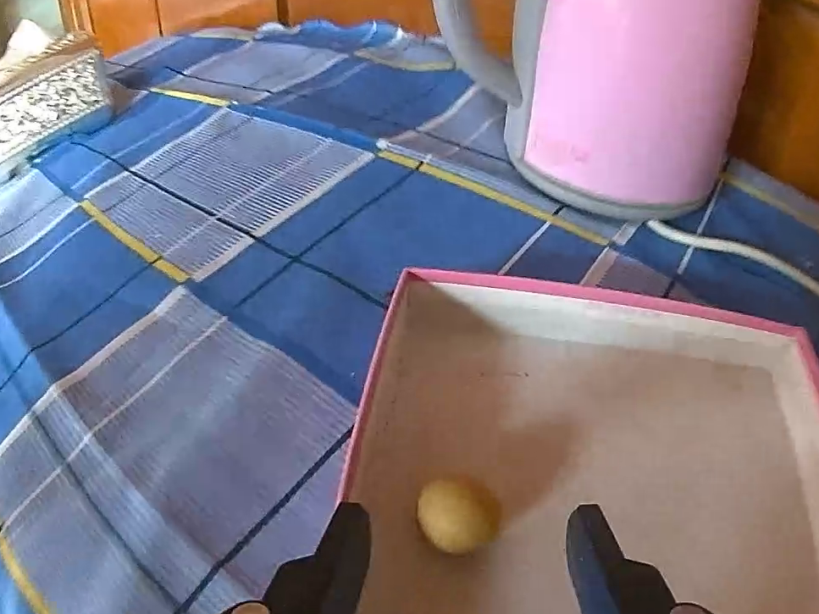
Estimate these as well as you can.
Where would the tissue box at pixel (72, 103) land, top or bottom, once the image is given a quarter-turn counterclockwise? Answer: bottom
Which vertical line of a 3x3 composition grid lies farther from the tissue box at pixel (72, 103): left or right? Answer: right
